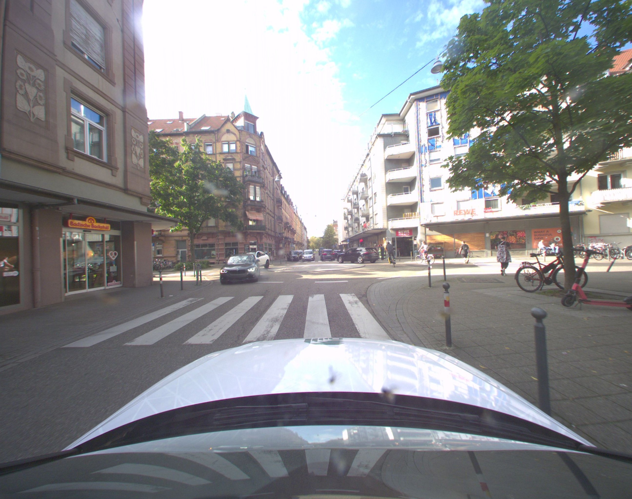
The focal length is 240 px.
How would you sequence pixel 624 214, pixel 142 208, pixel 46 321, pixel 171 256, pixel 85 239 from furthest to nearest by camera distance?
pixel 171 256 → pixel 624 214 → pixel 142 208 → pixel 85 239 → pixel 46 321

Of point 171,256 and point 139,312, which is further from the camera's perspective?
point 171,256

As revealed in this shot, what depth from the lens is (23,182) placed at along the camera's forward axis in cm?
664

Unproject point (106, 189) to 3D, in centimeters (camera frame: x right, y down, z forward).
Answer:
(-838, -228, 925)

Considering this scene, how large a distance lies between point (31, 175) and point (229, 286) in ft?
22.5

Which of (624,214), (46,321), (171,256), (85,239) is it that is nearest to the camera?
(46,321)

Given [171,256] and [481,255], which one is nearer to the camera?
[481,255]

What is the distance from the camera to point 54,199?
251 inches

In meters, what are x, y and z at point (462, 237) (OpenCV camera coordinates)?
(14.31, -1.02, 23.86)

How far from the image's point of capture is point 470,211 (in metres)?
21.9

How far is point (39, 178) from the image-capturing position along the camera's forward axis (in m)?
7.05

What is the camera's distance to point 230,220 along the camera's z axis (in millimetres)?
27701

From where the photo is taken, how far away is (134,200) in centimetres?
1066

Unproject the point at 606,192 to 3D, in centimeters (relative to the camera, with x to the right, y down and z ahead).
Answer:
(2302, -440, 1905)

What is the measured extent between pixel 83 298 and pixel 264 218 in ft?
95.4

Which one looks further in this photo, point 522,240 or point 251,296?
point 522,240

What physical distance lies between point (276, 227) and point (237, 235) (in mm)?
14738

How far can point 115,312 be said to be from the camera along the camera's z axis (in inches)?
241

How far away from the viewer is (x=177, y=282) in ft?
41.3

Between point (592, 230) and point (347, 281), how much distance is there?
78.3ft

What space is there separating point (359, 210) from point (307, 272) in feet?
97.0

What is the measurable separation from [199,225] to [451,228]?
95.3 feet

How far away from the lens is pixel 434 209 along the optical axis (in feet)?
82.2
